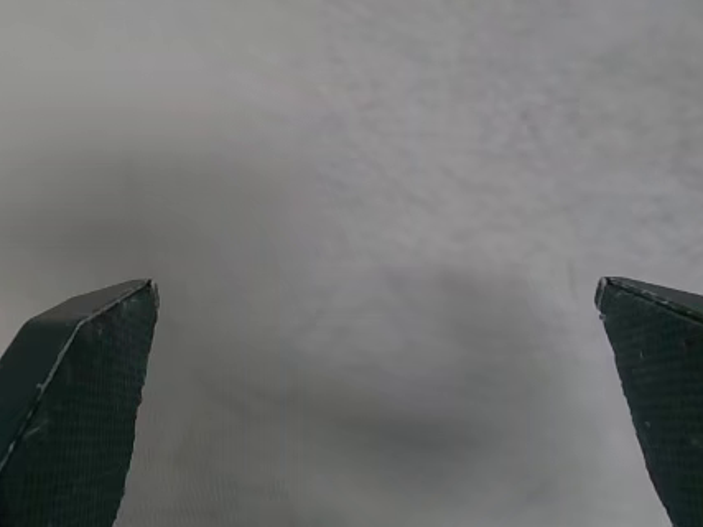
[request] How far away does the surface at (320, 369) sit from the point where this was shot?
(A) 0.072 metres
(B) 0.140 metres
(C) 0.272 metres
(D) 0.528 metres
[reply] B
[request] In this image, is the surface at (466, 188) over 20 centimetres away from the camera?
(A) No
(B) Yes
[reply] A
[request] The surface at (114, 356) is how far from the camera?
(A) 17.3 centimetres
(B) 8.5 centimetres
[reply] B
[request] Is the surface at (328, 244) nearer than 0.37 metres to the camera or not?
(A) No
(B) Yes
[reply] B
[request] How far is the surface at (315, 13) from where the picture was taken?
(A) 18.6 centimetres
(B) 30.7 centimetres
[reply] A
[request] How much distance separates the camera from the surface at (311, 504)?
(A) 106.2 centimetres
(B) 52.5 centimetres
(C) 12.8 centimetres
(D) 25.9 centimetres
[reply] C
